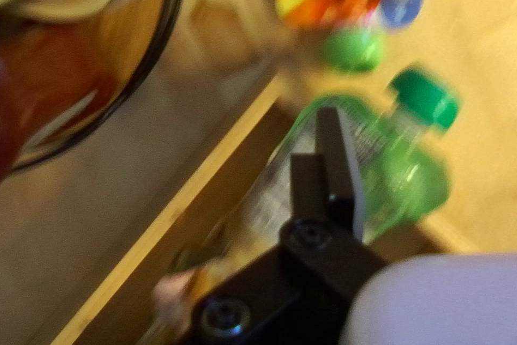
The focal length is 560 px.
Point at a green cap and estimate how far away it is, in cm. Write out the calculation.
Pixel: (428, 100)
Edges: (396, 77), (454, 120)
Apparent size = √((454 - 396)² + (120 - 77)²) = 72 px
True size ≈ 3.1 cm
Depth = focal length × true size / apparent size = 560 × 3.1 / 72 = 24.1 cm
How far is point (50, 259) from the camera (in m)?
0.349
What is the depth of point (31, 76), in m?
0.213
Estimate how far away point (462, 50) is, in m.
0.319
